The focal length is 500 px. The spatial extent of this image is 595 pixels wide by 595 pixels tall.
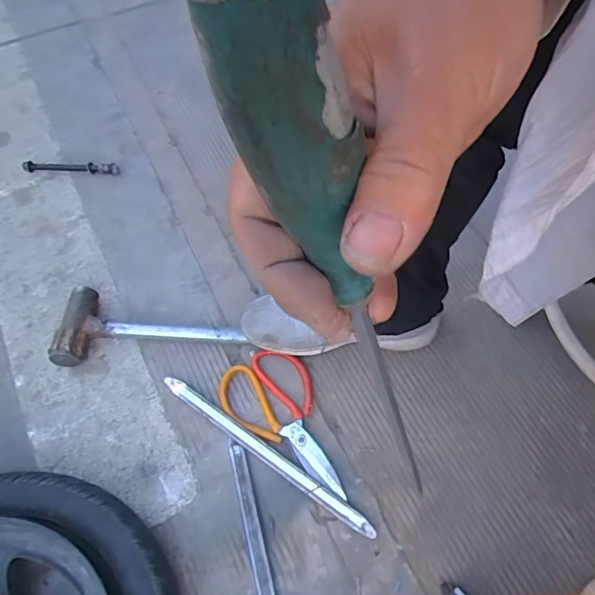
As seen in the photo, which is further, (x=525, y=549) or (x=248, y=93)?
(x=525, y=549)

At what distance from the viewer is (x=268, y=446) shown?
1.862 feet

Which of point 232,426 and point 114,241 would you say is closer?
point 232,426

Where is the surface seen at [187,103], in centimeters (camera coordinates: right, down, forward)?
(-19.5, -34.5, 88.3)

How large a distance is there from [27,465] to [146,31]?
829 mm

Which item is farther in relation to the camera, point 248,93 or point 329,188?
point 329,188

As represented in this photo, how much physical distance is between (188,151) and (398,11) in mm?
729

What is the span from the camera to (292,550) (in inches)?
20.74

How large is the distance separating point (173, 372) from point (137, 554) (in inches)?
8.44

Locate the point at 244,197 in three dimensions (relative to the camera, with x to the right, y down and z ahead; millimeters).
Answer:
(-17, -32, 158)

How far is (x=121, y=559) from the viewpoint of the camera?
46.9cm

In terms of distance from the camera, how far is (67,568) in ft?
1.58

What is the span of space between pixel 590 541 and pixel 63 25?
47.09 inches

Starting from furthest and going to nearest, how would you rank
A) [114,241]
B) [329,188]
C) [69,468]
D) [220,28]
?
[114,241] → [69,468] → [329,188] → [220,28]

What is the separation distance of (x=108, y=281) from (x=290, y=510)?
0.39m

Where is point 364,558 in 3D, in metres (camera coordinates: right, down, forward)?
(0.070, 0.275, 0.523)

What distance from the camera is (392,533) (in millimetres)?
537

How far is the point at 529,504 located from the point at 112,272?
59.9 cm

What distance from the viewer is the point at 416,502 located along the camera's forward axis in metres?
0.55

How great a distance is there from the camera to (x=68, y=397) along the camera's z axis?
607 millimetres

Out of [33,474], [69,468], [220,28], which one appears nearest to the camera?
[220,28]

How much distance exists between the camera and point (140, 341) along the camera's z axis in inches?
24.94

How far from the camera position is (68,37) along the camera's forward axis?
0.96 meters
